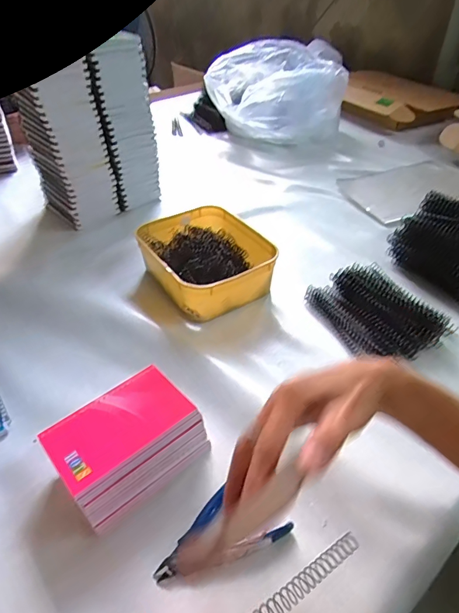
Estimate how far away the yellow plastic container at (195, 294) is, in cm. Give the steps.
Edges: (166, 293), (274, 245)
Real span ≈ 18.0 cm
Span in pixels = √((274 - 166)² + (293 - 245)²) = 118 px
Focal length ≈ 410 px
Distance from the camera = focal length · real span / span in pixels = 410 · 18.0 / 118 = 62.5 cm
